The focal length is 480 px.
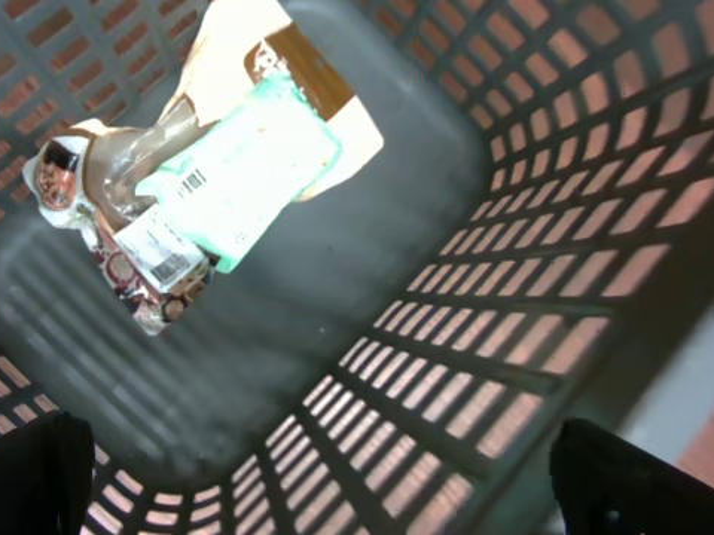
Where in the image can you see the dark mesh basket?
[509, 283]

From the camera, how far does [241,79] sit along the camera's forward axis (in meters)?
0.308

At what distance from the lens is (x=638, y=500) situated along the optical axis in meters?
0.075

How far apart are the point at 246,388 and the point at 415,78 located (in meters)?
0.271

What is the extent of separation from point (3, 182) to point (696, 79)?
0.376 meters

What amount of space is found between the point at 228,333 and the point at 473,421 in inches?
8.40

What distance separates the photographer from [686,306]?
0.148 meters

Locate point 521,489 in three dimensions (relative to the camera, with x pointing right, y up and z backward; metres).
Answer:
(0.046, -0.062, -0.139)

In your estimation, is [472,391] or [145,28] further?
[145,28]

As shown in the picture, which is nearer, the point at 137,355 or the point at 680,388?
the point at 680,388

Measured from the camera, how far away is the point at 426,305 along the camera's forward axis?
1.004ft

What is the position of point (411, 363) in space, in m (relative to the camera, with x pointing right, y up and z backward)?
(0.028, -0.051, -0.258)

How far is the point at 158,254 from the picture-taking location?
305 mm

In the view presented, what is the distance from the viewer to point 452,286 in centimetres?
30.2

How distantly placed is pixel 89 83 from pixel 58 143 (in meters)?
0.041

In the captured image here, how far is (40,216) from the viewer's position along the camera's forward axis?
0.316 meters

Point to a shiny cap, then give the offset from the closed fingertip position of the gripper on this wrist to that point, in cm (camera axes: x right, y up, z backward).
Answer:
(61, 168), offset (-17.6, 9.6, -19.3)

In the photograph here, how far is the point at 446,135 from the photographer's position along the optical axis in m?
0.393

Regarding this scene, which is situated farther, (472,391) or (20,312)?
(20,312)
